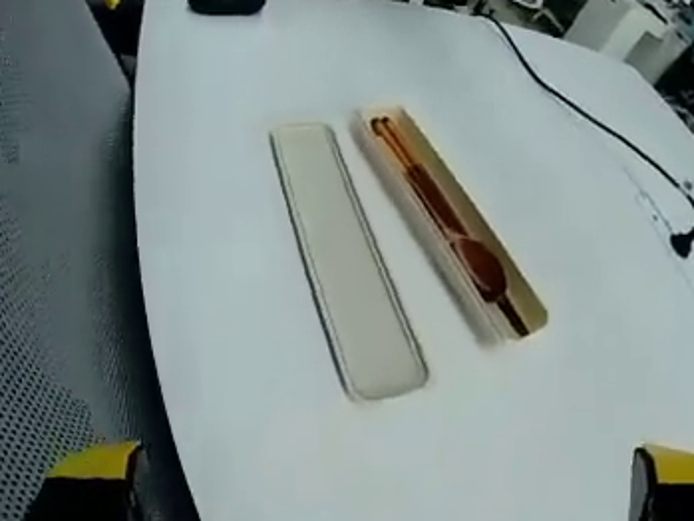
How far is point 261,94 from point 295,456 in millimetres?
317

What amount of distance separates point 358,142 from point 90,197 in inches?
9.11

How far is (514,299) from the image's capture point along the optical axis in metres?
0.29

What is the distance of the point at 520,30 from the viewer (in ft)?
2.32

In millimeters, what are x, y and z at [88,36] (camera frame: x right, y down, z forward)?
(-218, -184, 263)

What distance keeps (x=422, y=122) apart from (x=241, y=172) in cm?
20.1

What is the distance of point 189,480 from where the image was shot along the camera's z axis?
19.4 cm

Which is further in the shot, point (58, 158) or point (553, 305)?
point (553, 305)

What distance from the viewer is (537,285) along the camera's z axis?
332mm

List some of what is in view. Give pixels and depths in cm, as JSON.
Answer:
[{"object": "lid", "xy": [347, 257], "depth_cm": 29.8}]

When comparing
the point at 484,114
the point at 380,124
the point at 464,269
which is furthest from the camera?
the point at 484,114

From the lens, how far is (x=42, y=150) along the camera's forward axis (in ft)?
0.65

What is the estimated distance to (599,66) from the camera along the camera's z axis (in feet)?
2.49

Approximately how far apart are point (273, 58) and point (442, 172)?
0.748ft

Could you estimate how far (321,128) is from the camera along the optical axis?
1.204 ft

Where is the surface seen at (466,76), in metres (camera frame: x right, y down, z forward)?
(0.155, -0.246, 0.505)

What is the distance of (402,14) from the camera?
22.62 inches

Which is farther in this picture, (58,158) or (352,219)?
(352,219)
